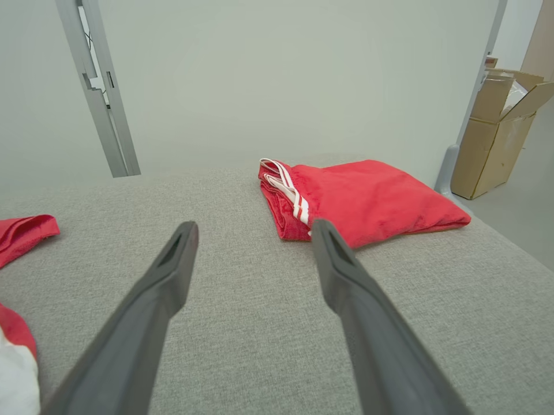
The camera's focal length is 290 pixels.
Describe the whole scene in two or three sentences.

Two dark gripper fingers reach over a grey, fabric-like surface with a folded red cloth with white stripes lying near the back. More red fabric, some of it with white, shows at the left edge. Behind the surface is a pale panel, and an open cardboard box stands off to the right.

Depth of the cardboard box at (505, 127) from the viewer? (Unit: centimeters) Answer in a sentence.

That's 99.1 centimeters.

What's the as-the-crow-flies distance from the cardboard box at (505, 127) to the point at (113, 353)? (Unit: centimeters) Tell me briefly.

Approximately 124.8 centimeters.

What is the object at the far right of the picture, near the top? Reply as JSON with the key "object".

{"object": "open cardboard box"}

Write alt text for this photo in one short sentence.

A robot gripper faces a folded red cloth with white stripes on a grey surface.

